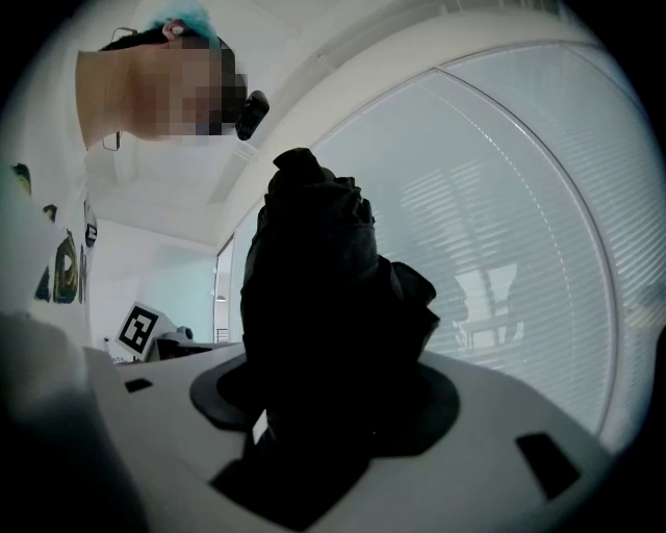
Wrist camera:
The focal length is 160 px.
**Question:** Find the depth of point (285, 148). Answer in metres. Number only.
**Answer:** 1.164

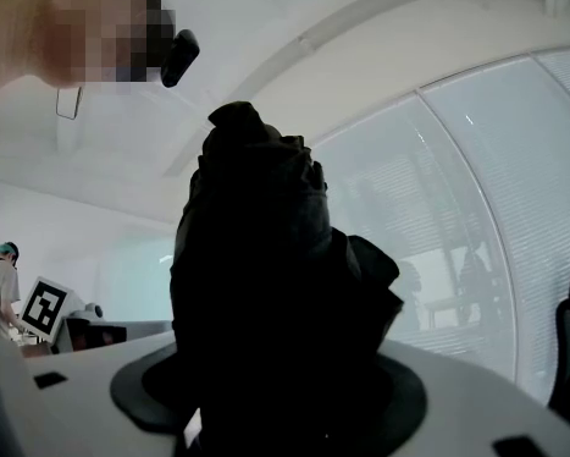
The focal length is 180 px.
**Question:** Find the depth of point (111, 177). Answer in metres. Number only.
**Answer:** 1.815

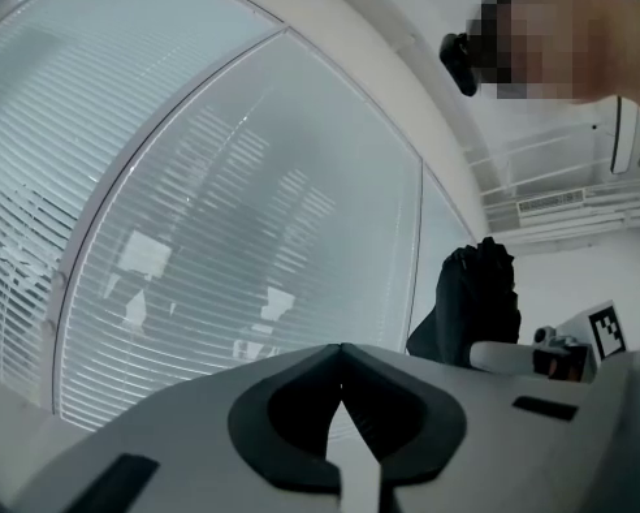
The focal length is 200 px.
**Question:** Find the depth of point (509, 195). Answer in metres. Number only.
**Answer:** 2.002

